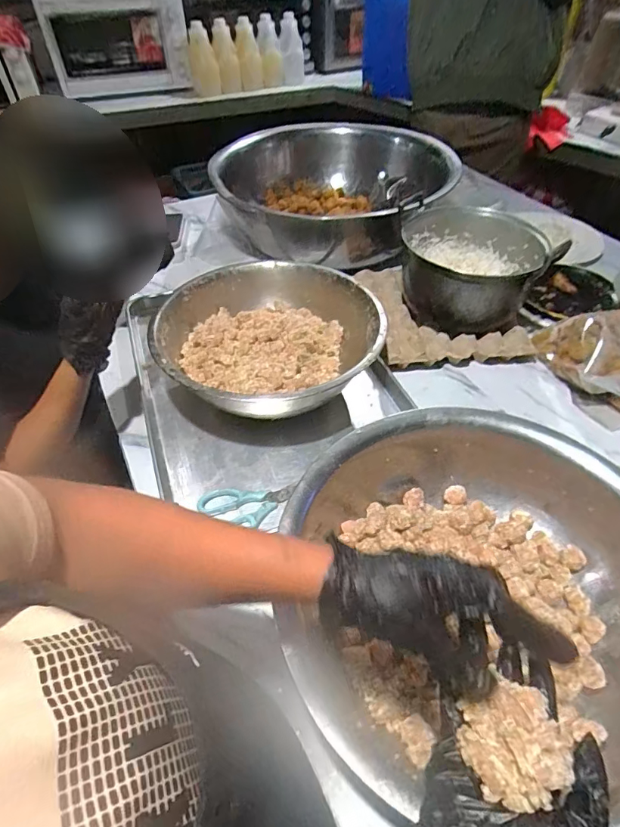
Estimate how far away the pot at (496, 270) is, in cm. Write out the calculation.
Opposite edges: (402, 245), (571, 245)
True size: about 30.7 cm
Size in pixels = 571 - 402 = 169 px
Focal length: about 470 px
Depth = focal length * true size / size in pixels = 470 * 30.7 / 169 = 85.4 cm
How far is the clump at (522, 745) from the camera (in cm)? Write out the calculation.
Opposite edges: (514, 683), (514, 814)
True size: about 8.8 cm
Size in pixels = 814 - 683 = 131 px
Depth = focal length * true size / size in pixels = 470 * 8.8 / 131 = 31.6 cm
